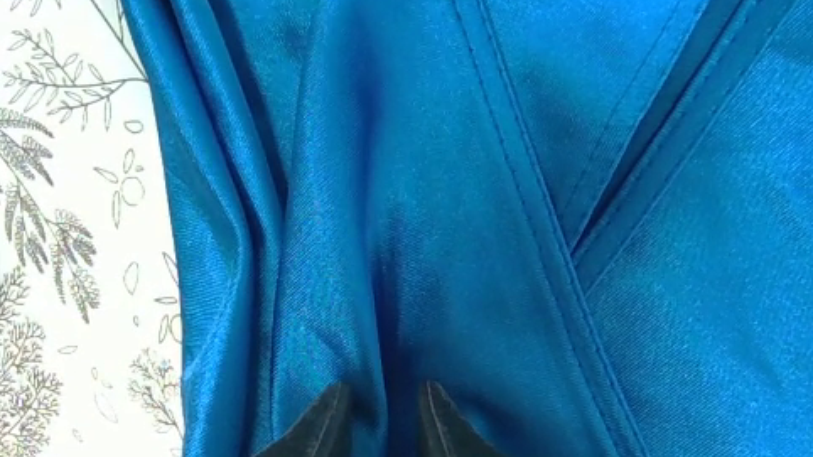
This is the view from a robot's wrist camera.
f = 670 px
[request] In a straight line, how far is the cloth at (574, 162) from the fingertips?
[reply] 65mm
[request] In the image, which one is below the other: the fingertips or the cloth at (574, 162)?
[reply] the fingertips
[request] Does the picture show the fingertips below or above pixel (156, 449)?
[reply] above
